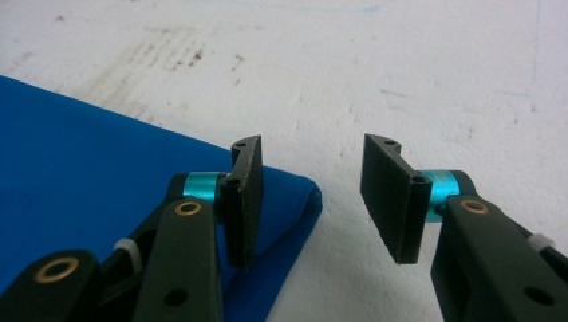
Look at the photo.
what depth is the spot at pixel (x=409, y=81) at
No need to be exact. 152 millimeters.
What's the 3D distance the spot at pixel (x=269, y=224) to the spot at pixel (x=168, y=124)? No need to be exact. 101 millimeters.
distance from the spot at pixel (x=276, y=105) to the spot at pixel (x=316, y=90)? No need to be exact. 24 millimeters.
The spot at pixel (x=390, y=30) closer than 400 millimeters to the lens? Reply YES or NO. YES.
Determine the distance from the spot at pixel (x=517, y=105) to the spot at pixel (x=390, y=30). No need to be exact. 80 millimeters.
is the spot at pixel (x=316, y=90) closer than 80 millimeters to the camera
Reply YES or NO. NO.
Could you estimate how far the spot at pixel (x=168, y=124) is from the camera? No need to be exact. 170 millimeters.
